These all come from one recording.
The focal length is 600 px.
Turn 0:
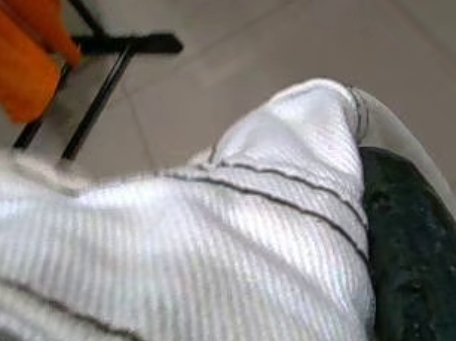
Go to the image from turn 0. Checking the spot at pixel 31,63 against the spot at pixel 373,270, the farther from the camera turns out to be the spot at pixel 31,63.
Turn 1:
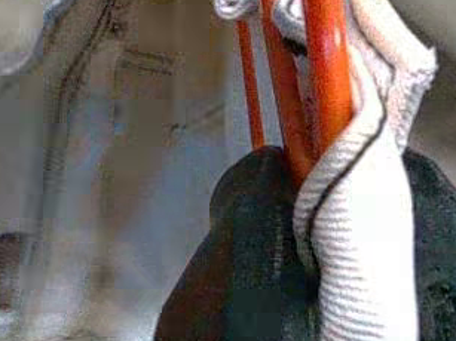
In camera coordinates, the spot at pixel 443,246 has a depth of 6.0 cm.
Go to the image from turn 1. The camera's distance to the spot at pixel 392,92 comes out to 6.9 cm.
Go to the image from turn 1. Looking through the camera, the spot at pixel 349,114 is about 6.3 cm away.
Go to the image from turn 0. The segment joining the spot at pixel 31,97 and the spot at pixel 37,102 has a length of 1.4 cm.
